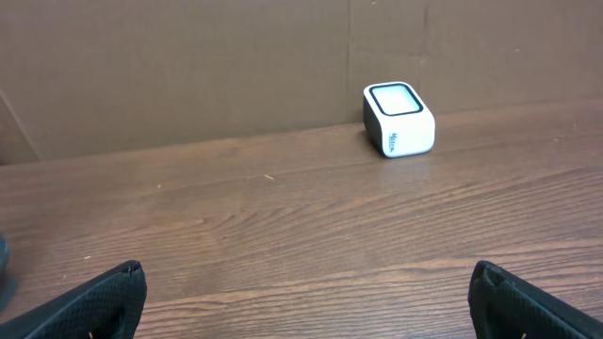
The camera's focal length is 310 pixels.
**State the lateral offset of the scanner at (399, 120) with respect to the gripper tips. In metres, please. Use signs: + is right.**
0.151

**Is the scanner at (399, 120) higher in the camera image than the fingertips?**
yes

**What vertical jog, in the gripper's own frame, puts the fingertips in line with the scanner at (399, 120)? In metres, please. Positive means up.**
-0.066

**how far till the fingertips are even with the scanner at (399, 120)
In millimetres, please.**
395

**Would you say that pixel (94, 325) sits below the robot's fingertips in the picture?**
yes

